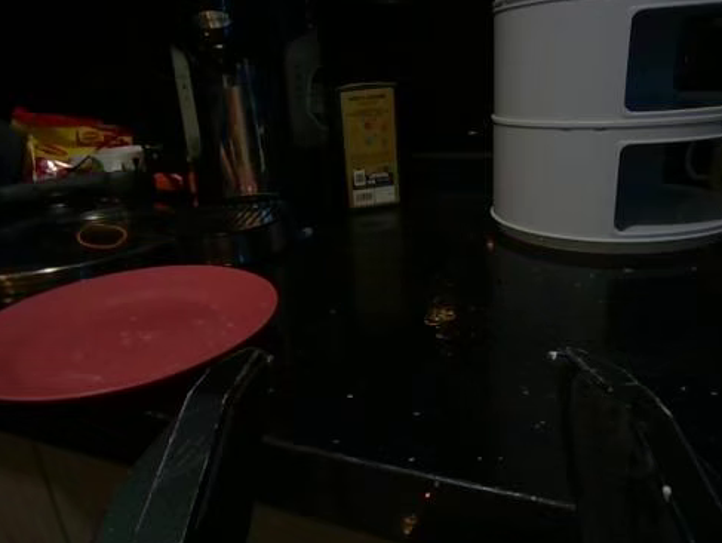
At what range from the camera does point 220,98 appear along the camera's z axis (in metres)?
0.615

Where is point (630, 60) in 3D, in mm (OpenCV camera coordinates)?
(208, -163, 469)

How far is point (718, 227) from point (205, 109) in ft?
1.640

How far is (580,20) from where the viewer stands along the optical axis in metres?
0.472

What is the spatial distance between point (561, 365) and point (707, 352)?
29.0 centimetres

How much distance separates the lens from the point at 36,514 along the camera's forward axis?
0.477 meters

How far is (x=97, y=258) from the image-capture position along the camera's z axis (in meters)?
0.582

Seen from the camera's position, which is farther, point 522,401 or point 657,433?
point 522,401

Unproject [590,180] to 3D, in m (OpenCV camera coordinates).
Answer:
(0.192, -0.076, 0.505)

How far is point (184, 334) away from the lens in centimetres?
41.7

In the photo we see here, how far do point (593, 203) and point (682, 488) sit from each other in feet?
1.557

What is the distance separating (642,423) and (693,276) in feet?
1.428

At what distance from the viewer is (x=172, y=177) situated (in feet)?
2.594

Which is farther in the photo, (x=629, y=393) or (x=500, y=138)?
(x=500, y=138)

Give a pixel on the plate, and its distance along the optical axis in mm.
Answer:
[110, 331], 433 mm

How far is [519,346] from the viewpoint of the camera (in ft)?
1.214

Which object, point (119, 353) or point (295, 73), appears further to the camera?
point (295, 73)

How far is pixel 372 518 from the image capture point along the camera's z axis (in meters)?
0.281
